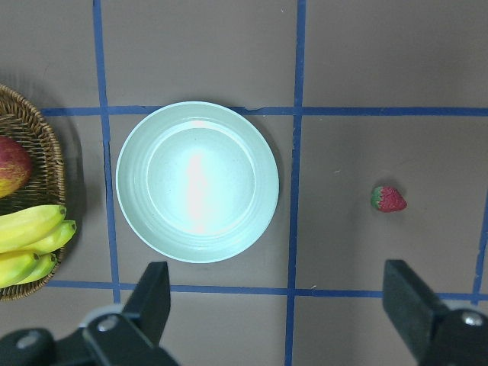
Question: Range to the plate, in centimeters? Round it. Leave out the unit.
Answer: 44

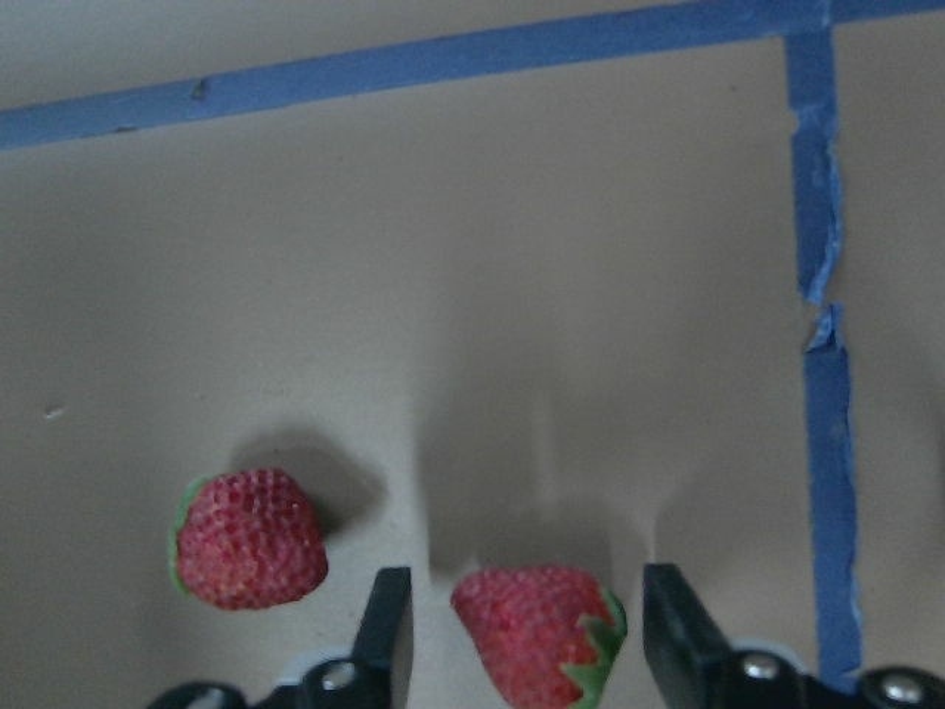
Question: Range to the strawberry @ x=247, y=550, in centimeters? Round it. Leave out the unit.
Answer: 15

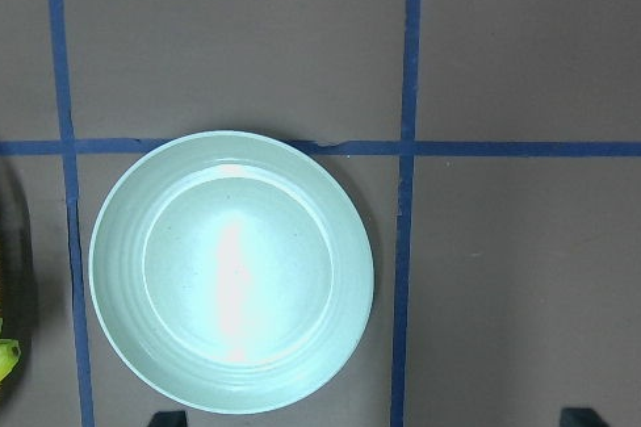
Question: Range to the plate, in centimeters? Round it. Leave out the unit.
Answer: 43

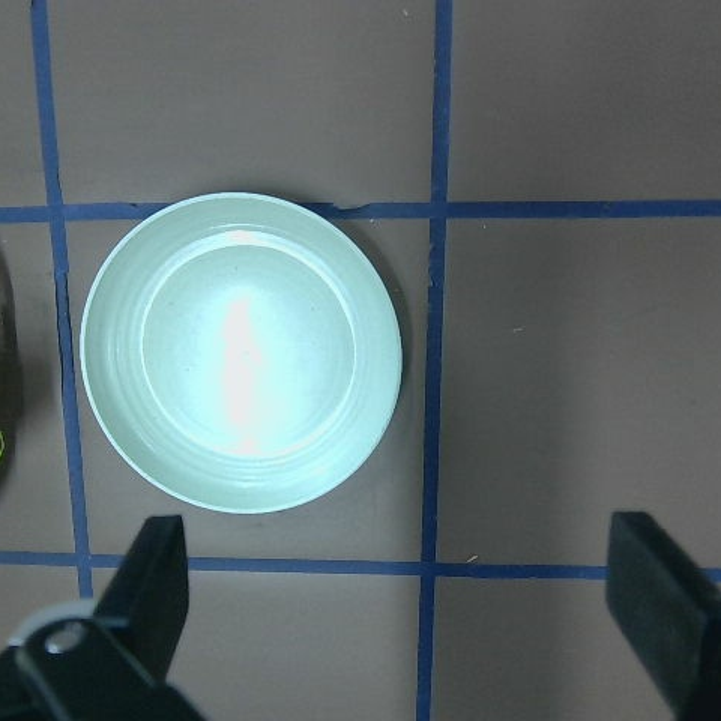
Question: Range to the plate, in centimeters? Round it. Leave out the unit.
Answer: 44

